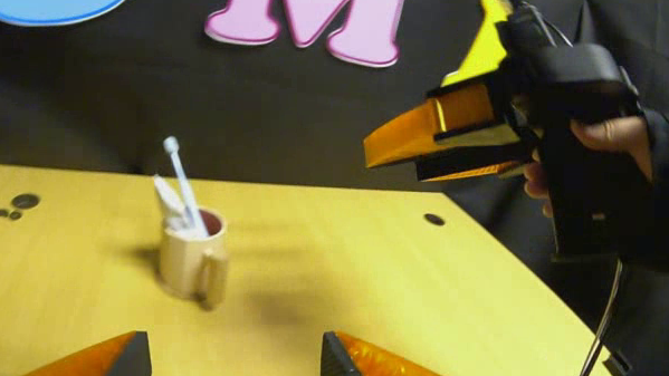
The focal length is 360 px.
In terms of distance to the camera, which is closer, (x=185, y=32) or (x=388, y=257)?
(x=185, y=32)

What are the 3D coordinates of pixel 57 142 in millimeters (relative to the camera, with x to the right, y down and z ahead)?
(-506, -99, 513)

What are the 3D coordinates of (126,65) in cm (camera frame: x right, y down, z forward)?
(-32.3, -23.0, 47.3)

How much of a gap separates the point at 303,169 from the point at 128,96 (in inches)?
15.00

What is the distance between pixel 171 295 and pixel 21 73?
0.488 metres

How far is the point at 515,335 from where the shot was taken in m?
0.498

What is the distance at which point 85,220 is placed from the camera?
463mm

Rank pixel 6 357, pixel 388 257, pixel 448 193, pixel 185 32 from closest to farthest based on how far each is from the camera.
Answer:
pixel 6 357
pixel 185 32
pixel 388 257
pixel 448 193

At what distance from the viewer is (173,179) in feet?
2.149

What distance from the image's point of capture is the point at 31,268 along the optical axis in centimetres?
33.2

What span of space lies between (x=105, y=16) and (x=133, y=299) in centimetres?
47.3

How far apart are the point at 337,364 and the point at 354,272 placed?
43.4cm

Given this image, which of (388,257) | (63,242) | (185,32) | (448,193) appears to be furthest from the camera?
(448,193)

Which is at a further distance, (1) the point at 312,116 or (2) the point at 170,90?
(1) the point at 312,116

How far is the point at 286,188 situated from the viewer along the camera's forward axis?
757 mm

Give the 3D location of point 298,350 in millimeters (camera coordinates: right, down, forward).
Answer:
(-32, 218, 383)

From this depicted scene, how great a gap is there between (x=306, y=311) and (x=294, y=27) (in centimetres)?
49.5

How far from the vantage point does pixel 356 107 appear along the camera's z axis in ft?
2.227

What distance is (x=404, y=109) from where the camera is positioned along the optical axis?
718 millimetres

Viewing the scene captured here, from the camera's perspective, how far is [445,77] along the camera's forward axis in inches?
27.61

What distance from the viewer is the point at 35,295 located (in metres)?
0.300

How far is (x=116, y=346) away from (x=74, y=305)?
30.8 cm

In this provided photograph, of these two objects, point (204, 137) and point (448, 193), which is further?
point (448, 193)
